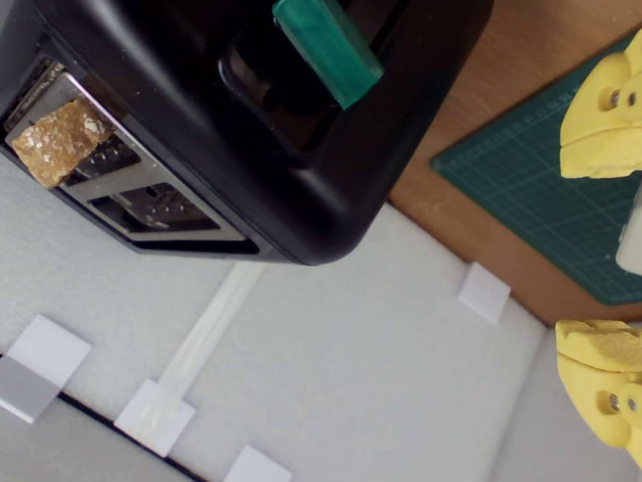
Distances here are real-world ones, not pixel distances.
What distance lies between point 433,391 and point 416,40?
1.791 ft

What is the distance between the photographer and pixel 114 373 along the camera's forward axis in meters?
0.590

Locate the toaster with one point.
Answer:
(254, 161)

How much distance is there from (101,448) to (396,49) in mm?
509

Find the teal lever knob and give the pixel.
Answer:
[327,49]

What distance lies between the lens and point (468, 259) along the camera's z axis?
80.5 cm

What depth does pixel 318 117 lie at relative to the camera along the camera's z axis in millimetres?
297

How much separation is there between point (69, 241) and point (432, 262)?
0.520 metres

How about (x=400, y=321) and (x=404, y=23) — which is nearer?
(x=404, y=23)

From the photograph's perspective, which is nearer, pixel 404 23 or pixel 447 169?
pixel 404 23

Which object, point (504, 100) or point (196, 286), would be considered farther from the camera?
point (196, 286)

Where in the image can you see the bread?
(59, 140)

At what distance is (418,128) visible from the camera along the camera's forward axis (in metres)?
0.351

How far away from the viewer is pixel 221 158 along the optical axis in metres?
0.272

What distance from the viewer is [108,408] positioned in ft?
1.902

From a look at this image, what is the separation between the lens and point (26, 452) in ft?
1.595

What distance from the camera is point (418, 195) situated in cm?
73.4

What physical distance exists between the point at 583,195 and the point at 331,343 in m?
0.360

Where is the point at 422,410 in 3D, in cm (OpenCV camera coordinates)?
(14.8, 24.5, 72.7)

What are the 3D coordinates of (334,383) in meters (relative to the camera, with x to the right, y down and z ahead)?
(0.018, 0.197, 0.685)
